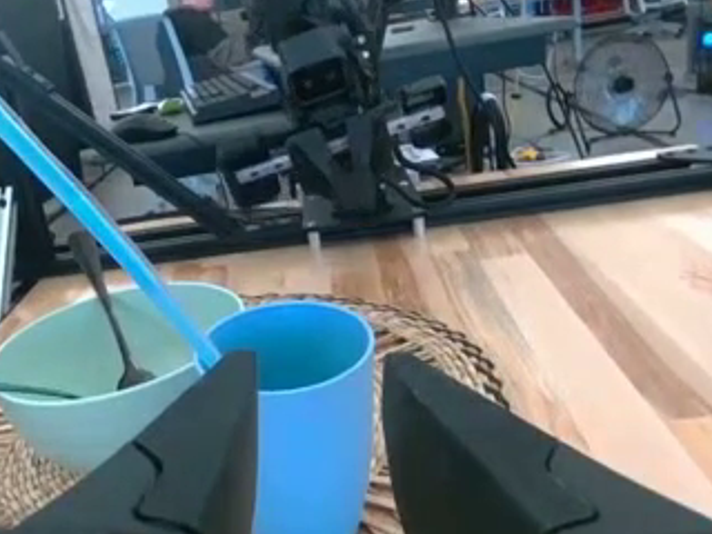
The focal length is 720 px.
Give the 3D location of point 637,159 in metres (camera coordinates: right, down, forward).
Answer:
(0.302, -0.118, 0.833)

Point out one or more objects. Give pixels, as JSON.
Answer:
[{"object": "light blue utensil", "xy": [74, 210]}]

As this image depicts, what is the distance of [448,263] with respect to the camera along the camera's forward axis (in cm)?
65.3

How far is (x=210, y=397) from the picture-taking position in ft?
0.28

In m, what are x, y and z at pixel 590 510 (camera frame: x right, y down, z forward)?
(0.020, 0.021, 0.065)

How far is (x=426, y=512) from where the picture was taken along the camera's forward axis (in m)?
0.09

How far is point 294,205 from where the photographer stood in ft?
2.84

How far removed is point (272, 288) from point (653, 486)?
370 mm

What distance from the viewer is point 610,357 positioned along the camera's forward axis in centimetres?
47.5

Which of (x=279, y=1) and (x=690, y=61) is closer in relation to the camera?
(x=279, y=1)

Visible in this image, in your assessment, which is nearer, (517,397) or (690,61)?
(517,397)

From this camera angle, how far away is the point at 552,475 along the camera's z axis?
7.2 cm

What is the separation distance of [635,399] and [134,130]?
933mm

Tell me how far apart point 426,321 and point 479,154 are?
1.20 metres

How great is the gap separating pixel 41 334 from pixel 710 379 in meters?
0.40

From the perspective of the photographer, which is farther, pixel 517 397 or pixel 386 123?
pixel 386 123

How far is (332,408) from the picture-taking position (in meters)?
0.28

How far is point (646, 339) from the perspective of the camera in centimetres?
49.2
